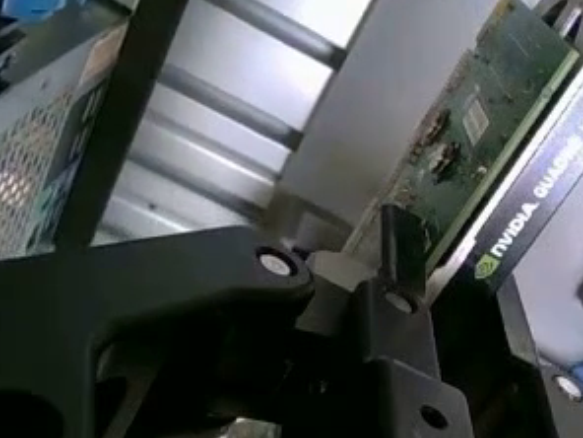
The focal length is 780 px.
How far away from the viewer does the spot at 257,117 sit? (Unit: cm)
~33.7 cm

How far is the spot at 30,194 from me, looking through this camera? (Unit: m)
~0.286 m

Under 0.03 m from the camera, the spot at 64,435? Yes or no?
No

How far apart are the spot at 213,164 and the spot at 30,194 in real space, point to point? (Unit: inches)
~3.4 in

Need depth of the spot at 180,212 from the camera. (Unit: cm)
~36.2 cm

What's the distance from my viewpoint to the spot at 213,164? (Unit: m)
~0.349 m

